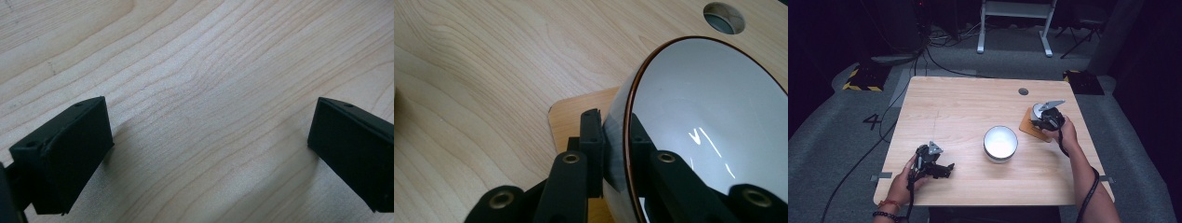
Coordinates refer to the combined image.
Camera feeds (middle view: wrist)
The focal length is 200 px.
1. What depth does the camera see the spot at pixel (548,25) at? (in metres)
~0.195 m.
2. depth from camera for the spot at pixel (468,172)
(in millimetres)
~137 mm.
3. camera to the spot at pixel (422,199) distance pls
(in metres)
~0.128 m.
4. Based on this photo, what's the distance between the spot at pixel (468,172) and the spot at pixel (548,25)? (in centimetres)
~14.4 cm.
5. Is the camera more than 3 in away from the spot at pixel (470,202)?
Yes.
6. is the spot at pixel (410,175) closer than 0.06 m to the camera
No.
